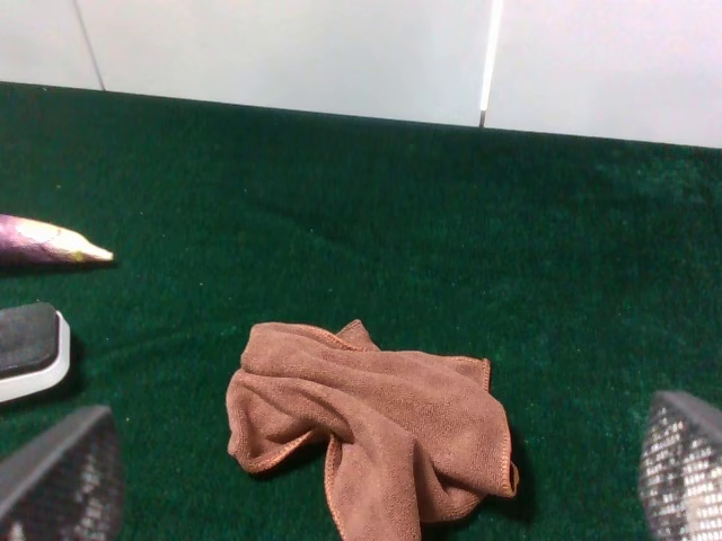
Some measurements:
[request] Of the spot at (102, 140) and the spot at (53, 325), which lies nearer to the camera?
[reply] spot at (53, 325)
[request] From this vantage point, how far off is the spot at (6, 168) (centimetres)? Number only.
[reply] 64.5
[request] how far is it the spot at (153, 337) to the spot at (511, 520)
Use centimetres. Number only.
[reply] 27.6
